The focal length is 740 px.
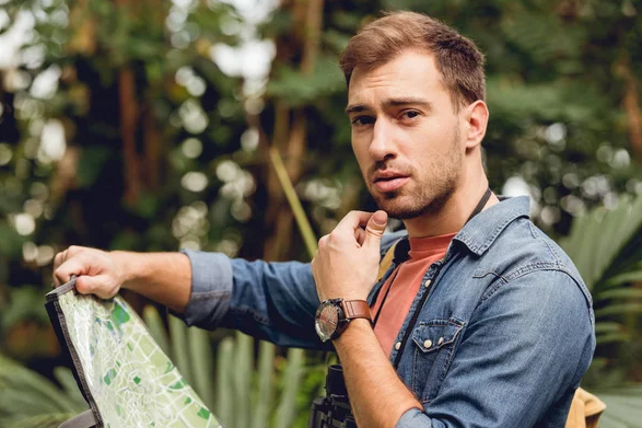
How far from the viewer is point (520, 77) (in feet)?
12.3

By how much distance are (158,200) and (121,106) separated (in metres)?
0.55

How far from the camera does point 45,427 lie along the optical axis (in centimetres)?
229

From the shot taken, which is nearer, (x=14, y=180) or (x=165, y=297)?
(x=165, y=297)

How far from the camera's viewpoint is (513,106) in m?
3.08

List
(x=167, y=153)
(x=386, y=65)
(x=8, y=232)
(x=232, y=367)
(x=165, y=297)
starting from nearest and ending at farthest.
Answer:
1. (x=386, y=65)
2. (x=165, y=297)
3. (x=232, y=367)
4. (x=8, y=232)
5. (x=167, y=153)

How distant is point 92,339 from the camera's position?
1413 mm

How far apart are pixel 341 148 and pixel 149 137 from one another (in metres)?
1.08

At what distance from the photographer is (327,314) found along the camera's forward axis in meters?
1.33

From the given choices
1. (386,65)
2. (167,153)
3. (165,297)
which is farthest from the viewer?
(167,153)

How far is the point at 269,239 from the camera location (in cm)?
414

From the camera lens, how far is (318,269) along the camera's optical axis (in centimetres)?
145

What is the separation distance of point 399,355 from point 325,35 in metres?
2.41

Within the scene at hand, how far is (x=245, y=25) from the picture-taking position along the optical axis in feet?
13.5

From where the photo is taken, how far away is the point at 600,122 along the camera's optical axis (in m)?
3.38

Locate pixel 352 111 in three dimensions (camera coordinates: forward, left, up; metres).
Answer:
(1.55, -0.07, 0.21)

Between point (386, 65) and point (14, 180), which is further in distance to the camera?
point (14, 180)

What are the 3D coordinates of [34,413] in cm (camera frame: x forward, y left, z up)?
(250, 96, -67)

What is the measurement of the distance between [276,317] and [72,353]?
718mm

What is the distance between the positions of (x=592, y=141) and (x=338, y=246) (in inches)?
104

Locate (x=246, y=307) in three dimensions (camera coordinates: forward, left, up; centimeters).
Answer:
(190, 19, -24)

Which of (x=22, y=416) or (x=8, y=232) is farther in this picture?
(x=8, y=232)

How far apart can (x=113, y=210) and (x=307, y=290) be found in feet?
7.55
